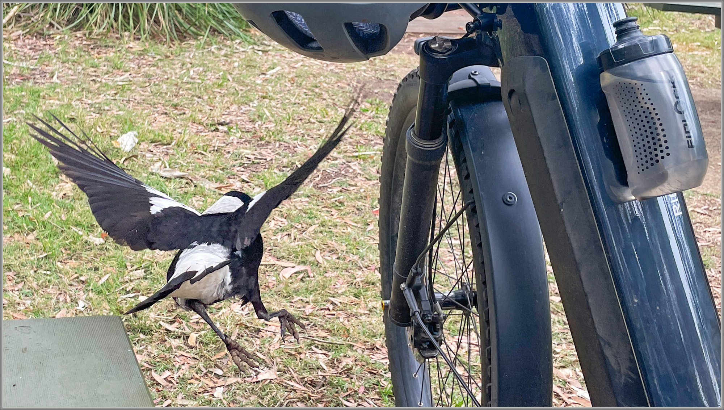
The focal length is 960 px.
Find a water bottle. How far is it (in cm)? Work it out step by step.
Pixel: (652, 113)
Edges: (626, 17), (674, 191)
Apparent span = √((674 - 626)² + (191 - 17)²) = 180 px
Real span ≈ 19.4 cm
Depth = focal length × real span / apparent span = 960 × 19.4 / 180 = 103.5 cm
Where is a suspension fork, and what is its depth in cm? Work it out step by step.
Pixel: (428, 155)
Edges: (393, 322), (451, 40)
Apparent span = √((451 - 393)² + (322 - 40)²) = 288 px
Real span ≈ 43.1 cm
Depth = focal length × real span / apparent span = 960 × 43.1 / 288 = 143.7 cm
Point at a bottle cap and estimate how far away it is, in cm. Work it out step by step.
Pixel: (632, 45)
Edges: (596, 58), (667, 37)
Apparent span = √((667 - 596)² + (58 - 37)²) = 74 px
Real span ≈ 8.2 cm
Depth = focal length × real span / apparent span = 960 × 8.2 / 74 = 106.4 cm
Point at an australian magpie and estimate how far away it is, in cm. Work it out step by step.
Pixel: (184, 227)
Edges: (31, 134), (303, 326)
Apparent span = √((303 - 31)² + (326 - 134)²) = 333 px
Real span ≈ 44.5 cm
Depth = focal length × real span / apparent span = 960 × 44.5 / 333 = 128.3 cm
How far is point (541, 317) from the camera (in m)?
1.32
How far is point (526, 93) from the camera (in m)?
1.14
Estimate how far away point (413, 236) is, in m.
1.56
